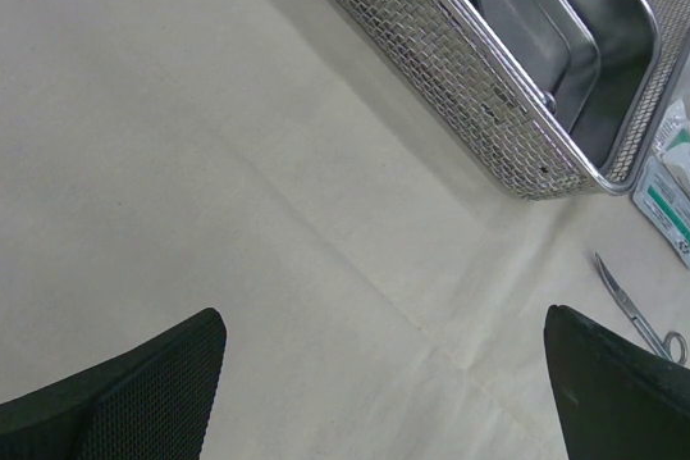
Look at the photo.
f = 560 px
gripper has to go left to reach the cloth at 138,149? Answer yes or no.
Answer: yes
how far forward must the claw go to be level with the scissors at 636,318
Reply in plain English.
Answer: 0.143 meters from the fingertips.
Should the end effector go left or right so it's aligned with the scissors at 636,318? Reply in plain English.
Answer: The scissors at 636,318? right.
